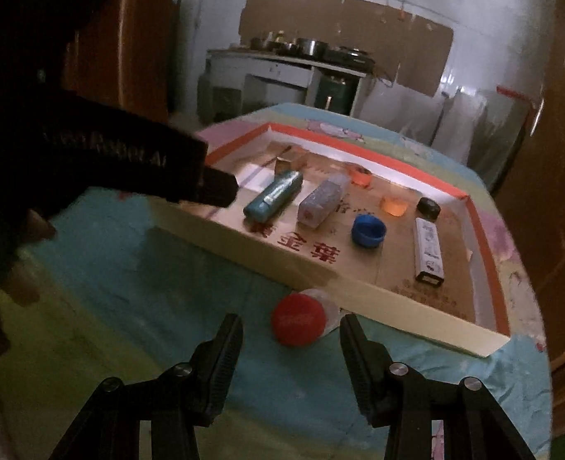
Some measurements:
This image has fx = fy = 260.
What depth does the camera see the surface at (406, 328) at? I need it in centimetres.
14.9
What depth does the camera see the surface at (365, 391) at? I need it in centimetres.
6.8
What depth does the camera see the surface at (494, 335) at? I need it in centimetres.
11.9
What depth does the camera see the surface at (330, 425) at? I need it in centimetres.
10.4
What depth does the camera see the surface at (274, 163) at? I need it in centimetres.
30.6
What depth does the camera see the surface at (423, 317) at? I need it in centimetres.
13.8
